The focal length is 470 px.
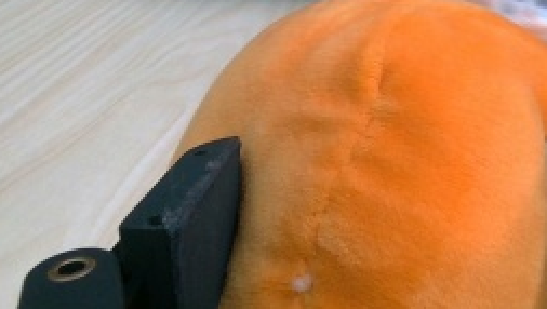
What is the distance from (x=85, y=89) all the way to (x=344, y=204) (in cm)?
18.5

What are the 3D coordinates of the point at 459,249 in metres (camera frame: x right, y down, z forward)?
(0.029, 0.015, 0.069)

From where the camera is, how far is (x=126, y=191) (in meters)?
0.19

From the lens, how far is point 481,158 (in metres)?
0.07

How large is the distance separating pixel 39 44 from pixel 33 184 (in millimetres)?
88

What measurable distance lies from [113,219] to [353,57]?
0.13 metres

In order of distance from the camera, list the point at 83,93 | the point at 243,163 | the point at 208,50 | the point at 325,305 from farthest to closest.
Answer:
the point at 208,50 → the point at 83,93 → the point at 243,163 → the point at 325,305

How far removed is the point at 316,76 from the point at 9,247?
0.14 meters

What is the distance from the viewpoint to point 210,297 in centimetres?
7.8

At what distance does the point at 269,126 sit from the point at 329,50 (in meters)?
0.02

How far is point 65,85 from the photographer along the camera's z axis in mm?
230

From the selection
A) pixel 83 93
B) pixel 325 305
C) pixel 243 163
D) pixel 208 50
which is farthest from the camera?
pixel 208 50

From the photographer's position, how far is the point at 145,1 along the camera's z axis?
280 millimetres

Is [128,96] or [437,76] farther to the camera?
[128,96]

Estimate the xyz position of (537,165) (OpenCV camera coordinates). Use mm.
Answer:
(47, 2, 78)

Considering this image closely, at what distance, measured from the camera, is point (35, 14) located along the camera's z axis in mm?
264

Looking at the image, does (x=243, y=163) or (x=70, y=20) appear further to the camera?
(x=70, y=20)

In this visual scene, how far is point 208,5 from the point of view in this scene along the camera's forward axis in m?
0.28

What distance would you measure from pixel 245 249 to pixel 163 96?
0.16 meters

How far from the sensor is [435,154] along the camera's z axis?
7.5cm

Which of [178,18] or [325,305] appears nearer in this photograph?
[325,305]

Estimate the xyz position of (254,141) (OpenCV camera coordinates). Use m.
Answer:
(-0.003, -0.003, 0.091)

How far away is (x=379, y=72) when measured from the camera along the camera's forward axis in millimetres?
83
